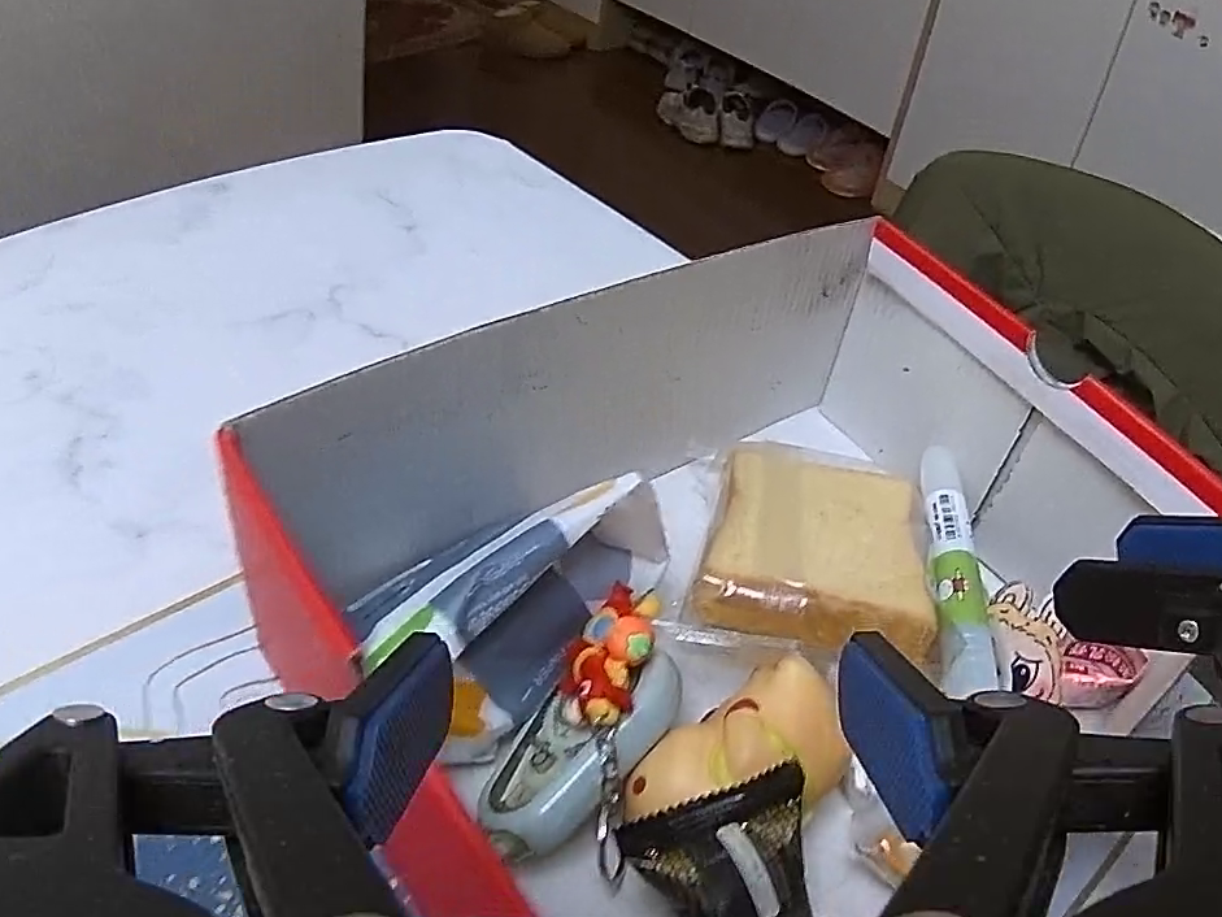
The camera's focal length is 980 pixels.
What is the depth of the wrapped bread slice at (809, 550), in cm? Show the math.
Real size ≈ 7.7 cm
Edge pixels: (710, 528), (925, 577)
Apparent size = √((925 - 710)² + (577 - 528)²) = 221 px
Distance from the camera = focal length · real size / apparent size = 980 · 7.7 / 221 = 34.1 cm
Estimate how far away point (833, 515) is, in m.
0.354
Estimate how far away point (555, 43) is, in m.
2.552
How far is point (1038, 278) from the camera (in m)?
0.657
